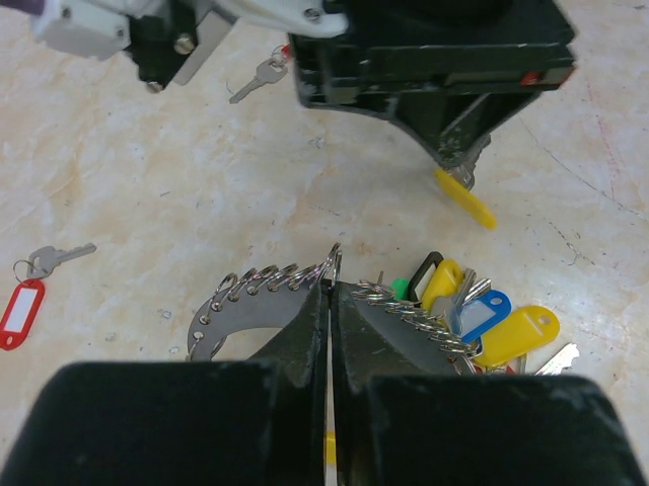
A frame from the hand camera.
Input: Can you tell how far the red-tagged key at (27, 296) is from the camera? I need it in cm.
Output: Roughly 27.2 cm
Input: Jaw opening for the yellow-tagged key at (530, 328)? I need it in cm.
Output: Roughly 1.8 cm
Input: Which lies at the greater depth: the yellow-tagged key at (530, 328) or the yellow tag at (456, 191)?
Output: The yellow tag
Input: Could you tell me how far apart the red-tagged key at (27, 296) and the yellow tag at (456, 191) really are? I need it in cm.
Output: Roughly 29.5 cm
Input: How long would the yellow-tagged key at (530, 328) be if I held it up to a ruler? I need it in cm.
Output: Roughly 4.3 cm
